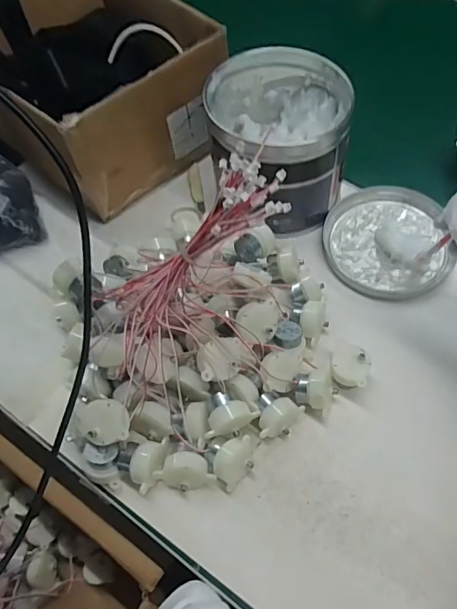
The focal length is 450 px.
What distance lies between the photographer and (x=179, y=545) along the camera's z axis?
1.002 ft

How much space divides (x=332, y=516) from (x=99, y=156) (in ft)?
1.203

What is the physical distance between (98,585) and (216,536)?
24.9cm

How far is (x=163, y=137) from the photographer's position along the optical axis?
1.583 feet

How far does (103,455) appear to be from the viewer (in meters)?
0.325

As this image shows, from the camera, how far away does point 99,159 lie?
1.482 feet

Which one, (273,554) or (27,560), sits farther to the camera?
(27,560)

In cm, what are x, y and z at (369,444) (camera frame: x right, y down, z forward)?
(11.5, 11.3, 33.5)

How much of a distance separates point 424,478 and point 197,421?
18.1 centimetres

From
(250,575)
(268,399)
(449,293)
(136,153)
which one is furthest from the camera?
(136,153)

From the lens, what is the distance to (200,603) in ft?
0.872

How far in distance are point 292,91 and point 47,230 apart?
0.276 meters

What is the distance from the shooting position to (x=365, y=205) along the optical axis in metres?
0.480

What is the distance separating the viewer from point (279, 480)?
1.068 feet

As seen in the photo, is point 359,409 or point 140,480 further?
point 359,409

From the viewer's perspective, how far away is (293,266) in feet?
1.362

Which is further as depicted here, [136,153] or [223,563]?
[136,153]

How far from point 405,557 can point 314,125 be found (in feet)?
1.312

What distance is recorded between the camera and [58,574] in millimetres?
493

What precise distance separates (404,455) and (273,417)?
11.2cm

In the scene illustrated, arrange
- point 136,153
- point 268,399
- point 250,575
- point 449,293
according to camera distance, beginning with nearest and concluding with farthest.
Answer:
point 250,575
point 268,399
point 449,293
point 136,153

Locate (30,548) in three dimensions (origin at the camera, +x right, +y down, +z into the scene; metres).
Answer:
(-0.216, 0.272, 0.486)

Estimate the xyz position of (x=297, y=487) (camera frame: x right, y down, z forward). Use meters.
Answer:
(0.054, 0.142, 0.320)
